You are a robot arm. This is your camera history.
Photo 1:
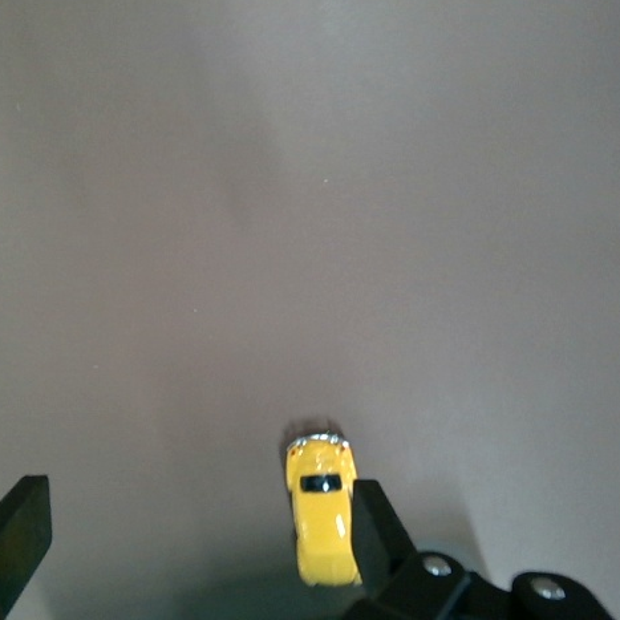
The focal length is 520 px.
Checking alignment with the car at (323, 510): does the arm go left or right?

right

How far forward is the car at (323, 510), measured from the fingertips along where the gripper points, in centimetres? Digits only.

15.1

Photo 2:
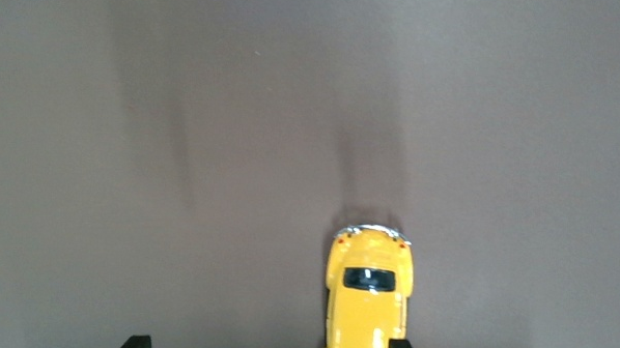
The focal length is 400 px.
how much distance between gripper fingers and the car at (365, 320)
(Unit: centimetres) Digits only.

6.1

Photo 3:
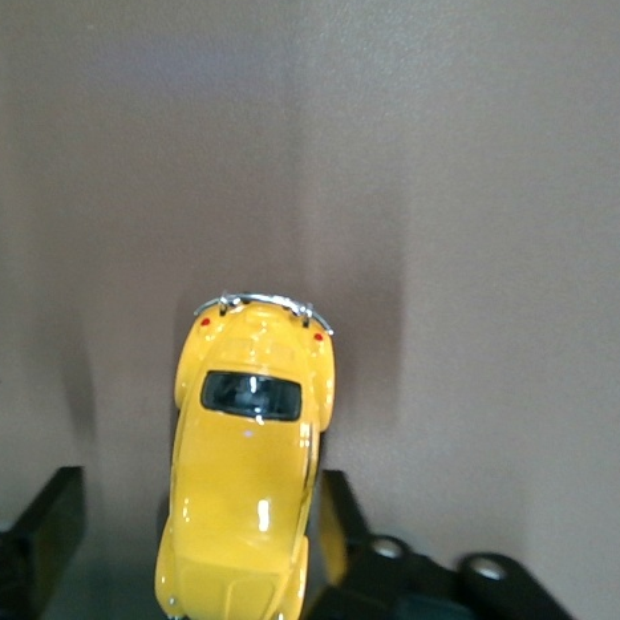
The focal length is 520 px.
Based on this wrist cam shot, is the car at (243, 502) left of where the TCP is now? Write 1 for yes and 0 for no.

0

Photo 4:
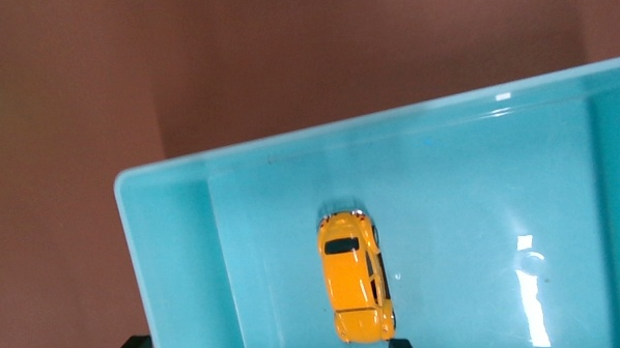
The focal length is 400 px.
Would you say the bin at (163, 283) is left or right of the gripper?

left

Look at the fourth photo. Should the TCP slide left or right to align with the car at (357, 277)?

right

